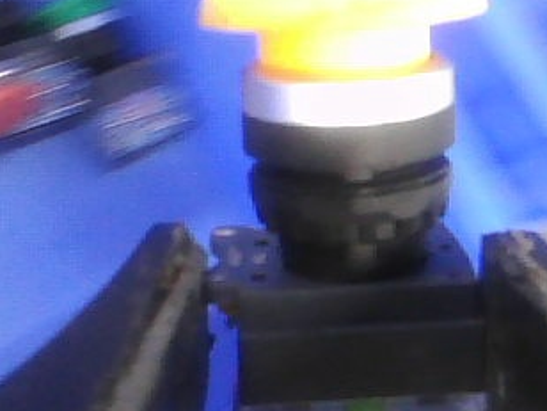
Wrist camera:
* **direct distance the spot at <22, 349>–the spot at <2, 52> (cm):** 12.2
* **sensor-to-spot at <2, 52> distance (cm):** 34.9
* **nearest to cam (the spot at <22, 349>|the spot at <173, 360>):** spot at <173, 360>
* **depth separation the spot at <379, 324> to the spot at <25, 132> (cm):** 27.1
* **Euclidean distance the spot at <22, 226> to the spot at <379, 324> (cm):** 30.9
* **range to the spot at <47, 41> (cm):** 38.5
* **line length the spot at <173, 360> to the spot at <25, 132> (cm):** 30.0
